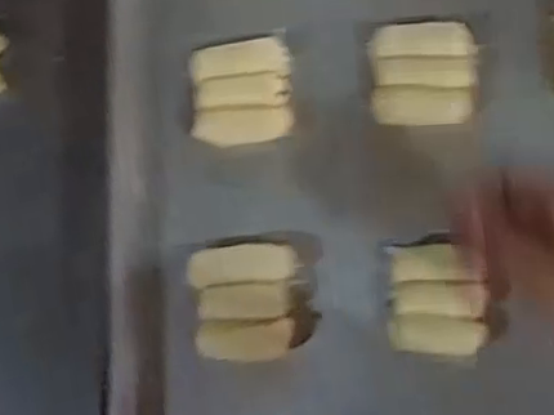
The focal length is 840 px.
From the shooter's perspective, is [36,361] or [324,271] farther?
[36,361]

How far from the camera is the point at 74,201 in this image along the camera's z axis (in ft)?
2.288

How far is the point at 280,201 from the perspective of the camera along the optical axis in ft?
2.033

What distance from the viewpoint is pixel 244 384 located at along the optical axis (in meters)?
0.604

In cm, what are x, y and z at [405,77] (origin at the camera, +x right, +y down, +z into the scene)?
(9.6, -9.7, 62.5)

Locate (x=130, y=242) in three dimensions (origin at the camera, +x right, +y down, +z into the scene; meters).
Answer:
(-0.108, 0.026, 0.621)

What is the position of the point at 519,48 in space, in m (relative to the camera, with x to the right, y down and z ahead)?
(0.191, -0.125, 0.653)

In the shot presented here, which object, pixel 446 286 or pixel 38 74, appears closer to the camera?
pixel 446 286

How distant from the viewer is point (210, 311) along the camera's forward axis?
0.604 meters

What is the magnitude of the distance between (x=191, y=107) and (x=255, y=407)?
22.7 cm

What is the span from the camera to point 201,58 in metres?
0.636

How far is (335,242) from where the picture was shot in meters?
0.608

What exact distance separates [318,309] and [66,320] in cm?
22.3

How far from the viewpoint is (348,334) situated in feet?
1.977

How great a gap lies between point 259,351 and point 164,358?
73 millimetres

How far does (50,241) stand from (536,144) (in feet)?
1.312

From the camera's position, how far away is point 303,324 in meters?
0.607

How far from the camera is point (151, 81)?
63.7 cm

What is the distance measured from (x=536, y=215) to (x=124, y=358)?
31.7 cm

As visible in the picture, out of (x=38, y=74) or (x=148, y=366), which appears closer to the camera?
(x=148, y=366)

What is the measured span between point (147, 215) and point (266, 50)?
15.3 centimetres
